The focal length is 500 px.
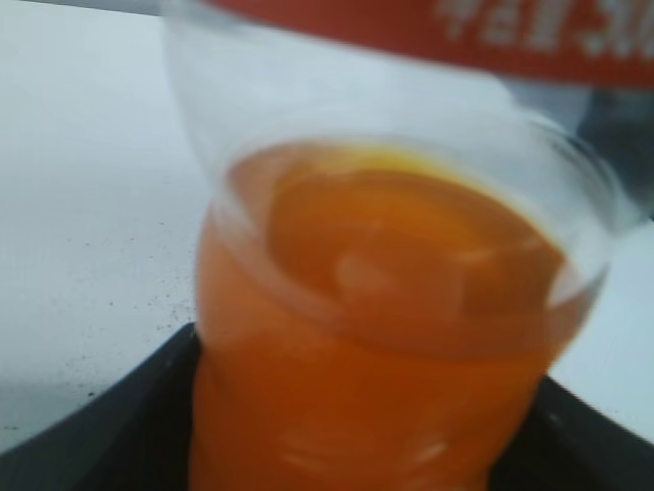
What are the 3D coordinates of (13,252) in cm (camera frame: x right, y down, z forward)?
(-11.1, 0.8, 18.0)

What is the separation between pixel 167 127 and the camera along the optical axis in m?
0.272

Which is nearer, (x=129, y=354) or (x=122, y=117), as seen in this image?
(x=129, y=354)

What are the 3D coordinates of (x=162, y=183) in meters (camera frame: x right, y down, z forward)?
(-0.074, -0.020, 0.227)

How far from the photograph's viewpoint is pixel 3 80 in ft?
0.958

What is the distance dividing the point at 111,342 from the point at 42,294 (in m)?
0.033

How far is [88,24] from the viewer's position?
1.289ft

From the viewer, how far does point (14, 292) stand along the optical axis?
0.165m

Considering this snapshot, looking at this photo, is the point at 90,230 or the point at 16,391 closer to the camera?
the point at 16,391

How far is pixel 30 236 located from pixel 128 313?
5.7cm

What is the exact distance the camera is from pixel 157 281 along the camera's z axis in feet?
0.579

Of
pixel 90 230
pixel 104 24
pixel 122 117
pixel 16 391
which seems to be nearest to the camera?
pixel 16 391

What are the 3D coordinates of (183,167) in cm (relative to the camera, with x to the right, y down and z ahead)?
(-6.9, -2.9, 24.1)

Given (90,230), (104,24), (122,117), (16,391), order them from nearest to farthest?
(16,391) < (90,230) < (122,117) < (104,24)

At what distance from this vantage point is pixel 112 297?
0.551 feet

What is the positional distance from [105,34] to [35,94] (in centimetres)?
11.9

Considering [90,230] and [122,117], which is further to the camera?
[122,117]

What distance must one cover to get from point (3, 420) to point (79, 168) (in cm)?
12.9

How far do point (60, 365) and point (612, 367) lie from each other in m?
0.178

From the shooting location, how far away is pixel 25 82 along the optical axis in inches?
11.53

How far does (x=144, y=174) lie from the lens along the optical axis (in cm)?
23.1

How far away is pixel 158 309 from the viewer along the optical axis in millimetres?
166

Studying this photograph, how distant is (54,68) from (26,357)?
233mm
